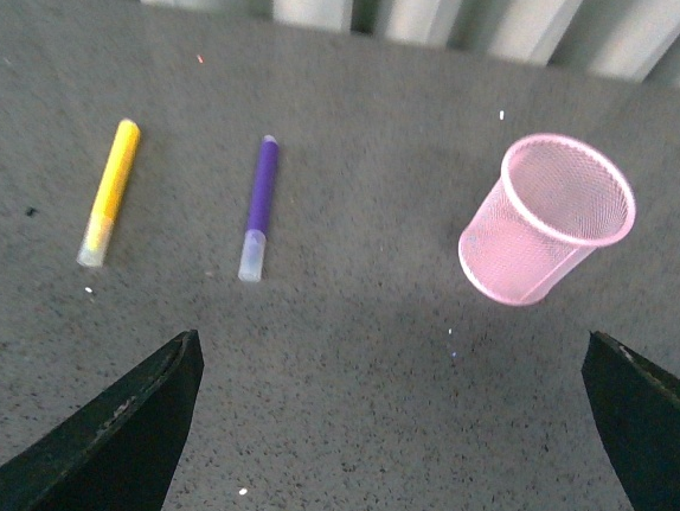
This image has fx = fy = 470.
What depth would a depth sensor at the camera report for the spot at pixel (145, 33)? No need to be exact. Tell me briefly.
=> Along the camera's viewing axis, the spot at pixel (145, 33) is 0.47 metres out.
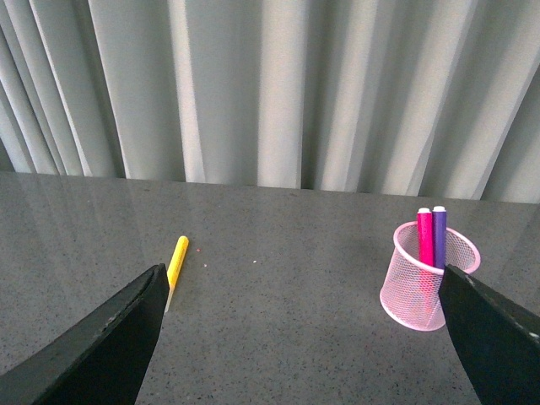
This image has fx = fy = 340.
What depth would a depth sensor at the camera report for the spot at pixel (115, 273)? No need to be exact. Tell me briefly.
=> Along the camera's viewing axis, the spot at pixel (115, 273) is 0.45 metres out.
